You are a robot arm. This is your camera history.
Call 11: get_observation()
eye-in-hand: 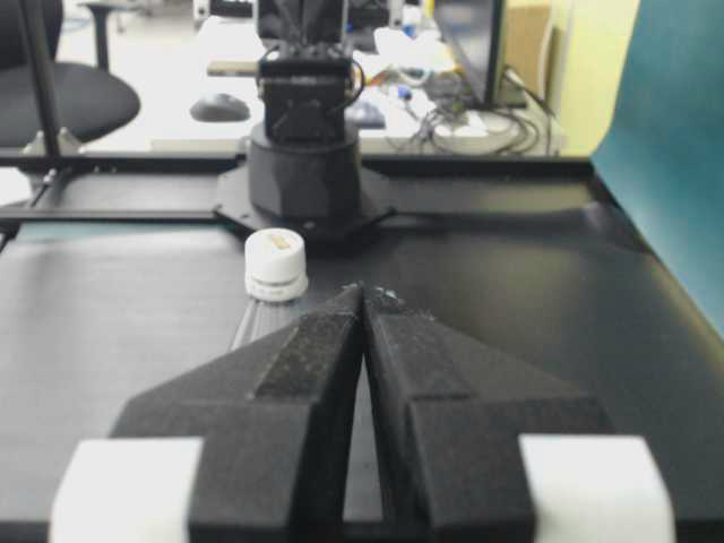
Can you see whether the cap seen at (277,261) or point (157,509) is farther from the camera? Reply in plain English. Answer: I'd go with the cap seen at (277,261).
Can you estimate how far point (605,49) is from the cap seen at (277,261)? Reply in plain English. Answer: Somewhere around 2.326 m.
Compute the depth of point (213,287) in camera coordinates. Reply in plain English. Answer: Around 0.712 m.
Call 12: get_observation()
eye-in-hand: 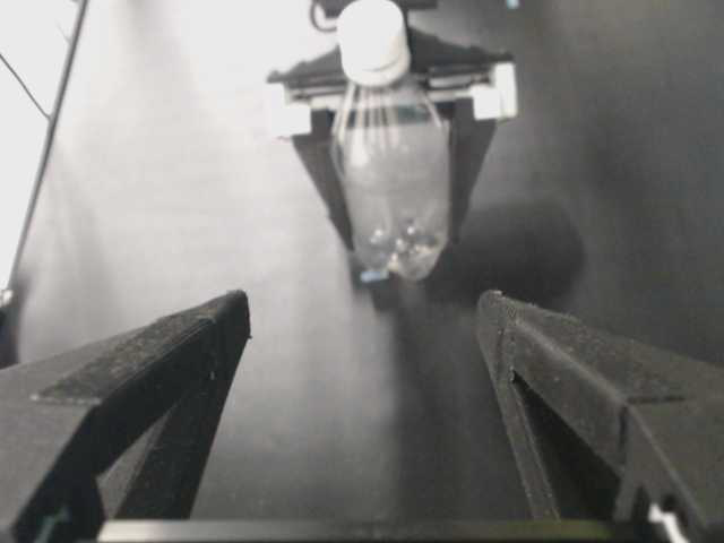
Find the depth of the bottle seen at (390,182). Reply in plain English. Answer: The camera is 0.409 m from the bottle seen at (390,182).
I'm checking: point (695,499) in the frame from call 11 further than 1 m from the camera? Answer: no
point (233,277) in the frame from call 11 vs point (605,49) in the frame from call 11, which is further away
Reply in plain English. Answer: That would be point (605,49) in the frame from call 11.
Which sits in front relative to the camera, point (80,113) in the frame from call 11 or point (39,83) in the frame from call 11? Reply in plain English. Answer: That would be point (39,83) in the frame from call 11.
